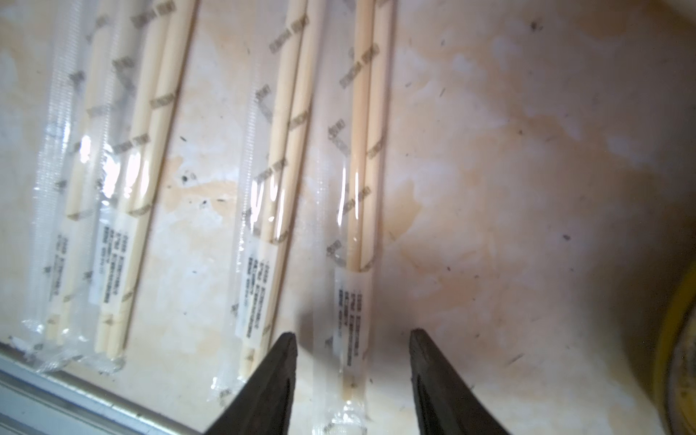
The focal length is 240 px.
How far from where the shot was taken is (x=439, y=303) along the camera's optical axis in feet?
0.318

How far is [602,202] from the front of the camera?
0.277ft

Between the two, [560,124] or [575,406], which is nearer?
[560,124]

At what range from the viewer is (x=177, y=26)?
0.249 feet

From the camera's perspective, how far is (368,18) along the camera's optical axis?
0.245ft

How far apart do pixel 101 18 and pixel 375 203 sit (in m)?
0.103

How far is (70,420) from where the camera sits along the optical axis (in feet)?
0.394

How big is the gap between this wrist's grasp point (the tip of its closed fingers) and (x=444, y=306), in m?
0.040

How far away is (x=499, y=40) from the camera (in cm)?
7.6

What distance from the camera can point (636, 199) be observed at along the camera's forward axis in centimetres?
8.3

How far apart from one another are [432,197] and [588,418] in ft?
0.378

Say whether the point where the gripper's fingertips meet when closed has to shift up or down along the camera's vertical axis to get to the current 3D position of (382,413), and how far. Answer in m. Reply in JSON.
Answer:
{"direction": "down", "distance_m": 0.034}

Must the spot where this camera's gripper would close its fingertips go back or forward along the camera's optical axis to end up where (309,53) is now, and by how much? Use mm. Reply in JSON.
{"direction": "back", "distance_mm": 18}

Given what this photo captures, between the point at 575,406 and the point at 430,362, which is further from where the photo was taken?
the point at 575,406

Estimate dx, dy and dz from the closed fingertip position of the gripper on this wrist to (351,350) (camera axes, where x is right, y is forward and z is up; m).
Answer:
(0.000, 0.005, -0.002)

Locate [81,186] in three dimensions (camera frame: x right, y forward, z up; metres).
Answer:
(-0.099, 0.090, 0.009)

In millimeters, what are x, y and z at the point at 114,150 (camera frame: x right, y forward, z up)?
(-83, 86, 21)

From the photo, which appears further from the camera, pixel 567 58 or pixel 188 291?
pixel 188 291

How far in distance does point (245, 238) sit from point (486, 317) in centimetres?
9.9

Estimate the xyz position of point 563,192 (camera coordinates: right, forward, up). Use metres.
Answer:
(0.074, 0.085, 0.007)

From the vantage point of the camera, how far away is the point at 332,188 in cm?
8.8

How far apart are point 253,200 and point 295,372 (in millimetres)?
66

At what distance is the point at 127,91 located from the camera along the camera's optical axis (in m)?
0.081

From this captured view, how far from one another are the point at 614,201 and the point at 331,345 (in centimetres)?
11.5

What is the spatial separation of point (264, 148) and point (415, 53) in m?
0.058
